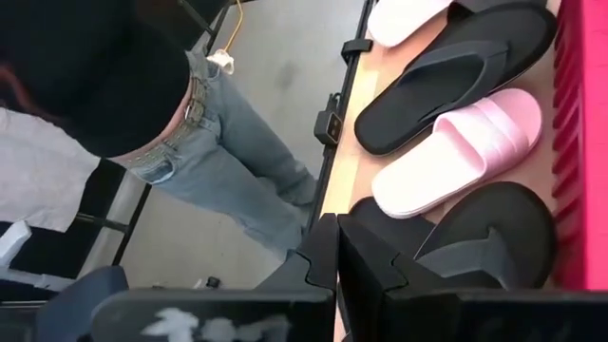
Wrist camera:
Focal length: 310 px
If a pan meant to centre the black slide at (492, 42) went the wrong way, which edge of the view would the black slide at (492, 42) drift toward, right or left? right
If I widen the canvas only on the side where the black slide at (492, 42) lies relative to the gripper, do I extend the left or right edge? right
